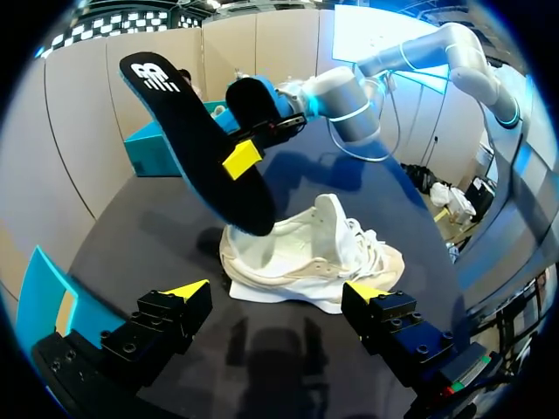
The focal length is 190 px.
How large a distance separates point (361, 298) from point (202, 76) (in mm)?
2957

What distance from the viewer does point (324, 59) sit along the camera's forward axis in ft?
4.838

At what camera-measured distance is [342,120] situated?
301 mm

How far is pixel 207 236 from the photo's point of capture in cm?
34.1

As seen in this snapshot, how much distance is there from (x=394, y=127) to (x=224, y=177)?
2.343 metres

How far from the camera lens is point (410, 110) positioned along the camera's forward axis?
1.474 m

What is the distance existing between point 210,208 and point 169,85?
0.409ft

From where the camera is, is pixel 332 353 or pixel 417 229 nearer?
pixel 332 353

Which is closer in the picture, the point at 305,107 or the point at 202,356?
the point at 202,356

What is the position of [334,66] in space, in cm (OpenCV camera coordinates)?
(63.8, -164.3, 150.0)

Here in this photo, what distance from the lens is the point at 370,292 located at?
85mm

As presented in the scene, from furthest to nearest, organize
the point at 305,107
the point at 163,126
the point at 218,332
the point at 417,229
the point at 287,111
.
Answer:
the point at 417,229, the point at 305,107, the point at 287,111, the point at 218,332, the point at 163,126

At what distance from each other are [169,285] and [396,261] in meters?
0.375

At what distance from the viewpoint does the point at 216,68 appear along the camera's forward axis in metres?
1.845

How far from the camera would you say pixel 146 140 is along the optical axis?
389 millimetres

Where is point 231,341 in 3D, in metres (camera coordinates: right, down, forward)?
(-0.066, 0.181, 0.211)

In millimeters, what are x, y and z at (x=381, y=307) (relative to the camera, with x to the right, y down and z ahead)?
(46, 41, 65)

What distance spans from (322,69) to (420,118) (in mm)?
1290

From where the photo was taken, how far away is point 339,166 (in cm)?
53.8

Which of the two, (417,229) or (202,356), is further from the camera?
(417,229)

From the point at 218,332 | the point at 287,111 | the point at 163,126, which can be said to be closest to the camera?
the point at 163,126

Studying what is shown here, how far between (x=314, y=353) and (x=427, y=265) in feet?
0.990

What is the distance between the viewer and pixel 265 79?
0.208 meters
